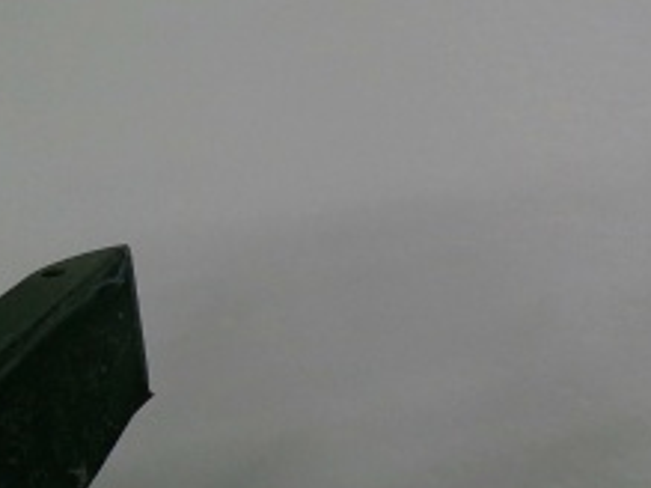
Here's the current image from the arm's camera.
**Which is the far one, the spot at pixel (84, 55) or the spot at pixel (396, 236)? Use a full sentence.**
When the spot at pixel (84, 55) and the spot at pixel (396, 236) are compared by camera distance, the farther is the spot at pixel (84, 55).

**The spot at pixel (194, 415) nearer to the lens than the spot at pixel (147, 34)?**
Yes.

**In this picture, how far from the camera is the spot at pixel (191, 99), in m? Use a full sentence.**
In this image, the depth of the spot at pixel (191, 99) is roughly 0.204 m.

